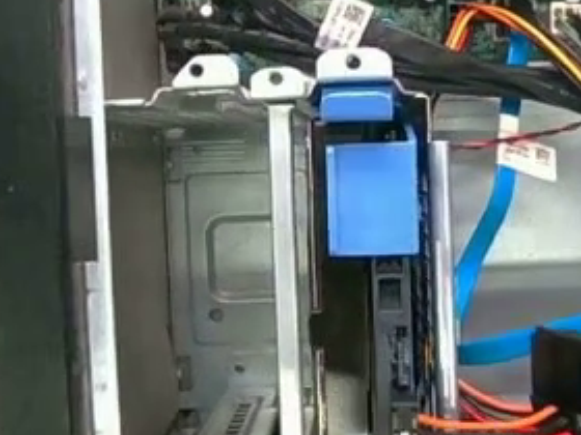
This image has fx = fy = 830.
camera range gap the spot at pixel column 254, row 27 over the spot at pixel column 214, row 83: 9 cm
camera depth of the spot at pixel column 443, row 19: 32 cm
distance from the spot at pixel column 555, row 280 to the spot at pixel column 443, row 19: 12 cm
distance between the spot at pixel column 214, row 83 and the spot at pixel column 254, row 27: 10 cm
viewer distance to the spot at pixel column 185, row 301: 35 cm
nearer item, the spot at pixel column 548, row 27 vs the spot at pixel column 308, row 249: the spot at pixel column 308, row 249
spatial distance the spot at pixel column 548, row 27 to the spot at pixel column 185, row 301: 18 cm
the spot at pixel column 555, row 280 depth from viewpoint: 35 cm
